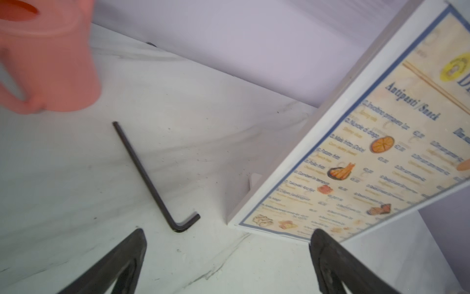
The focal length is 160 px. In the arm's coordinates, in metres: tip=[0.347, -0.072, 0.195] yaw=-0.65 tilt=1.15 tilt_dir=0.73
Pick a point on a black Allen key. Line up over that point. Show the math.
Black Allen key: pixel (150, 184)
Going straight down, the gripper lands at: (181, 260)
Offset right in the picture ≈ -0.064 m
Offset up in the picture ≈ 0.088 m
Picture right, in the arm's axes = (cos(yaw), sin(yaw)) = (cos(-0.65), sin(-0.65)) = (0.796, -0.605)
Picture up, in the arm's axes = (-sin(yaw), cos(yaw)) = (0.605, 0.796)
Move = offset right · picture right + offset up · picture up = -0.064 · (0.796, -0.605) + 0.088 · (0.605, 0.796) = (0.002, 0.109) m
Target = tip + move = (0.347, -0.072) + (0.002, 0.109) = (0.349, 0.037) m
Distance to move = √(0.002² + 0.109²) = 0.109 m
Lined up to begin with (within 0.02 m)? 0.109 ≥ 0.02, so no
